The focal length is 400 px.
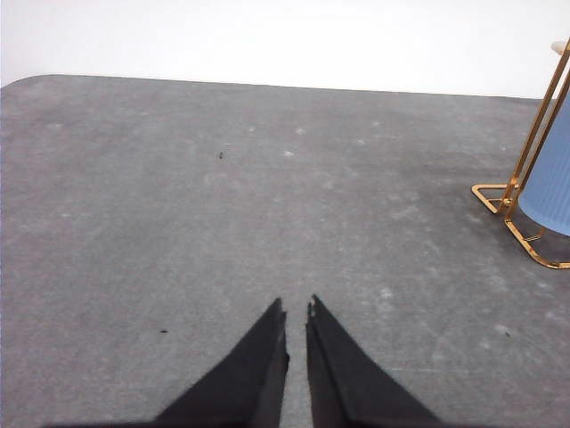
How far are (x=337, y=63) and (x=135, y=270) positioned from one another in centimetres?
52.5

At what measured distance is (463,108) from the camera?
0.662m

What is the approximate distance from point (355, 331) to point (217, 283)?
10.1 cm

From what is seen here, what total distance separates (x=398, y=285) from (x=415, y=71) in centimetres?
51.3

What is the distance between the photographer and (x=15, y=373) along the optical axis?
21.9 cm

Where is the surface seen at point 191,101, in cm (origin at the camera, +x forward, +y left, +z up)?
(61.2, 15.8, 16.9)

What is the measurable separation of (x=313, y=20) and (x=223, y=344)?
56.6 cm

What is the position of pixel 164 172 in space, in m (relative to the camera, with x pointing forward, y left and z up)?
(0.418, 0.136, 0.042)

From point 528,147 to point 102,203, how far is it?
38.1 centimetres

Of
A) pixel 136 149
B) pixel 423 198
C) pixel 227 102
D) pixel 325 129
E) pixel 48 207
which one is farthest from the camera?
pixel 227 102

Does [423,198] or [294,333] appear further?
[423,198]

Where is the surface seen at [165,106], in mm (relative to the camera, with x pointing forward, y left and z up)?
(585, 189, 154)

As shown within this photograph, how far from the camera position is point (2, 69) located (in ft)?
2.229

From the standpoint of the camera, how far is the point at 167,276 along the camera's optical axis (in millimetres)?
290

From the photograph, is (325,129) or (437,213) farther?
(325,129)

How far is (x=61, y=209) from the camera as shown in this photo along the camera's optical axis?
0.351 meters

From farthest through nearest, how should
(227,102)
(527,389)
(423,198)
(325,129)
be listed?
(227,102)
(325,129)
(423,198)
(527,389)

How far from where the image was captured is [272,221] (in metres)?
0.357

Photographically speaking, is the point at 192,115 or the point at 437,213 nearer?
the point at 437,213

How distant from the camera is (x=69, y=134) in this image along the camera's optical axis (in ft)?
1.584

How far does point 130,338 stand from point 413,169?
342mm

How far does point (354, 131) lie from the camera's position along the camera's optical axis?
1.797 ft

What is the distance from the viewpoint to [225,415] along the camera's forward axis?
70mm
